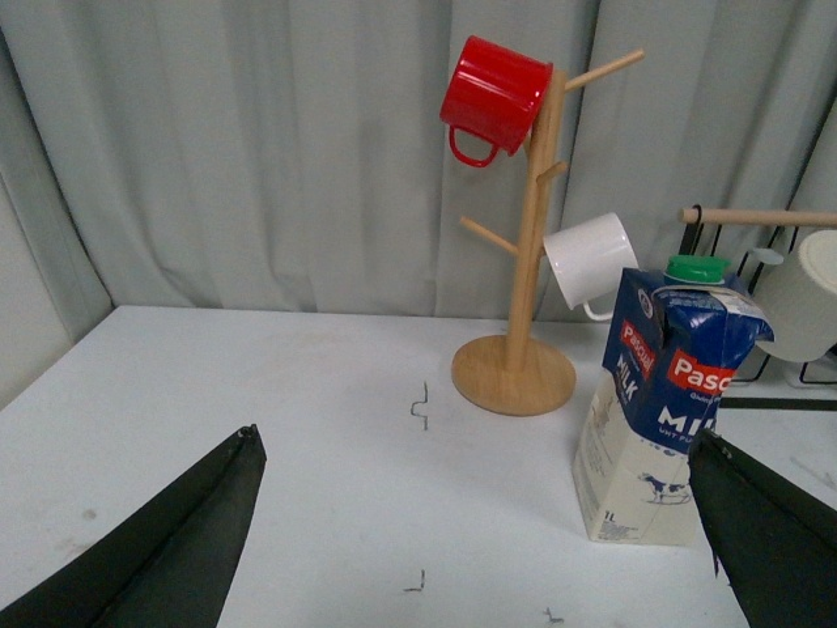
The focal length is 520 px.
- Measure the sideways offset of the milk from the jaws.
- 127 mm to the right.
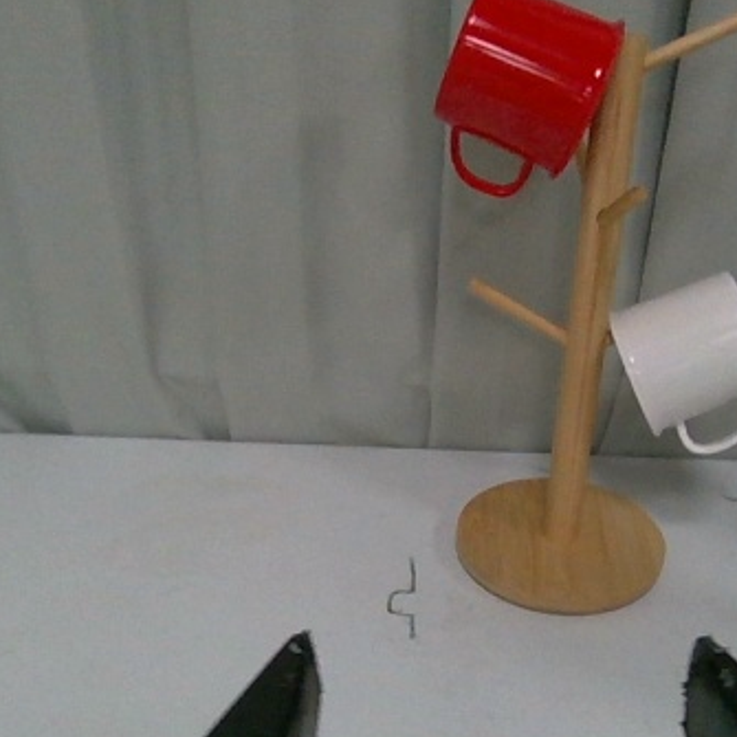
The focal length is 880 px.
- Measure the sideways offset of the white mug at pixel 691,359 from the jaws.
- 135 mm to the right.
